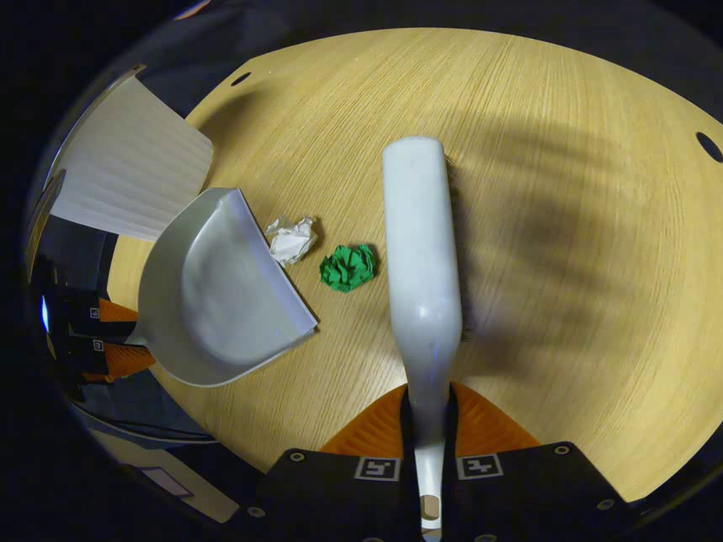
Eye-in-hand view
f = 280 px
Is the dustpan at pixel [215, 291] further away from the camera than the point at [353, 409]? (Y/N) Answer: Y
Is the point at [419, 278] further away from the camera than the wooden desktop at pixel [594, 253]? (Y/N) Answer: N
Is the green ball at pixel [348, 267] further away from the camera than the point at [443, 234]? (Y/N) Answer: Y
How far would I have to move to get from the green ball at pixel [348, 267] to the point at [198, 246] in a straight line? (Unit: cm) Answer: Around 20.0 cm
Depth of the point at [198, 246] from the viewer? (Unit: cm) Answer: Around 27.5 cm
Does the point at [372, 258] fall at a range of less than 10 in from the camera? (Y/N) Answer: Y
